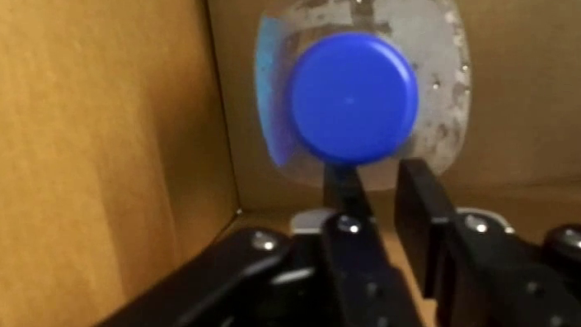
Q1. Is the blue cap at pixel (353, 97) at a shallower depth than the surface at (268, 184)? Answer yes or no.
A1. yes

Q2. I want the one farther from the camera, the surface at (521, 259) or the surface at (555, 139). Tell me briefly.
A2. Looks like the surface at (555, 139).

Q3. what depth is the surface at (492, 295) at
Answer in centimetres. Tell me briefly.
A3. Roughly 9.9 cm.

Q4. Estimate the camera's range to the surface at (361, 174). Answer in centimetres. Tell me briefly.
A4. Depth: 17.3 cm.

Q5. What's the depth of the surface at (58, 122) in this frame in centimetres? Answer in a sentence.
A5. The surface at (58, 122) sits about 16.3 cm away.

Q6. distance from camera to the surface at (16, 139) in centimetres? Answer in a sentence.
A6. That's 14.4 cm.

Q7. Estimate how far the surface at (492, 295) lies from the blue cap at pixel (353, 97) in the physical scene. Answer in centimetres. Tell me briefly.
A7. 6.7 cm or so.

